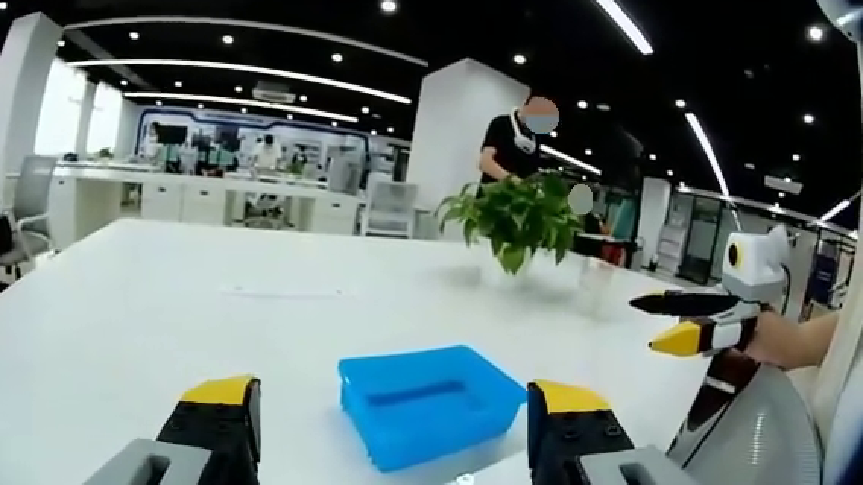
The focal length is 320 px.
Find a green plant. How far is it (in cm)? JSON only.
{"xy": [526, 218], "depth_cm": 72.6}
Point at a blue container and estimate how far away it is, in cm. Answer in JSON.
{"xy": [418, 408], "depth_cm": 31.3}
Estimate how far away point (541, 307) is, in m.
0.711
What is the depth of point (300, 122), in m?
5.168
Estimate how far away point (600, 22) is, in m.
1.916
